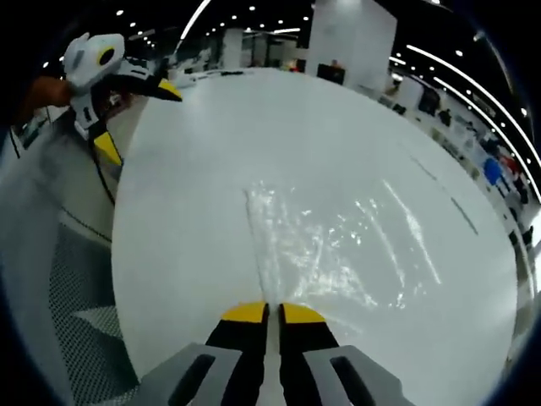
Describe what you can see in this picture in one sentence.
A gripper with yellow-tipped fingers is held over a white tabletop with a shiny, clear plastic item on it, while another gripper is held at the left and a large, brightly lit indoor space is in the background.
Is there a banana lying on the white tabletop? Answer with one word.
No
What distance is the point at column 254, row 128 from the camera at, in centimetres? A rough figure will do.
29 centimetres
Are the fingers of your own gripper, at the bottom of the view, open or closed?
They are closed or nearly closed, with their yellow tips close together.
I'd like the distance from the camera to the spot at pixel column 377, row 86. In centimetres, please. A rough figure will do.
156 centimetres
